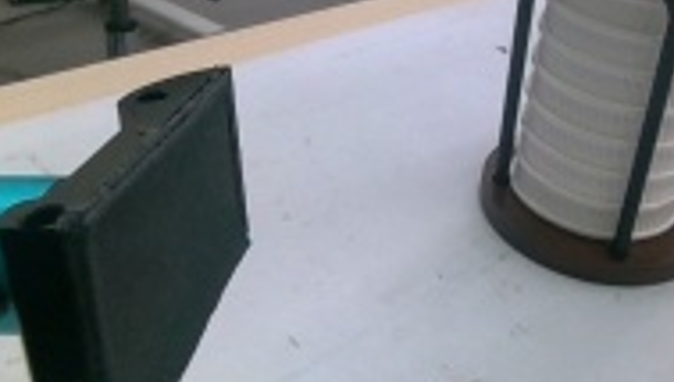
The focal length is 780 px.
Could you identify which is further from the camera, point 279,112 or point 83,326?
point 279,112

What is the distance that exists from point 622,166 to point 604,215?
0.079 feet

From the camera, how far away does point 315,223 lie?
33.5 centimetres

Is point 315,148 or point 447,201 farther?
point 315,148

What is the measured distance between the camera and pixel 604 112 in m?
0.281

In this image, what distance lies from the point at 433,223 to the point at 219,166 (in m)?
0.247

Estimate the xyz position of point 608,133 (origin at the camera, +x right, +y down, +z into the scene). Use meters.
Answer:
(0.104, -0.021, 0.285)

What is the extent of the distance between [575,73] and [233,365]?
6.29 inches

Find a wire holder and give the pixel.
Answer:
(604,119)

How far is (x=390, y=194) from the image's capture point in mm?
354

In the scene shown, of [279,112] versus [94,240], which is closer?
[94,240]

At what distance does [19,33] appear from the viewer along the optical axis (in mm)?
1927

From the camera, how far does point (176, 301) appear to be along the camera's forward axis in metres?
0.087

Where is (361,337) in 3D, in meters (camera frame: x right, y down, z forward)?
(0.010, 0.051, 0.283)

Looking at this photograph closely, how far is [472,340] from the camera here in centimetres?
28.1

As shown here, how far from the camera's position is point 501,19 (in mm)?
532

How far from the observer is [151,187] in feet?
0.266
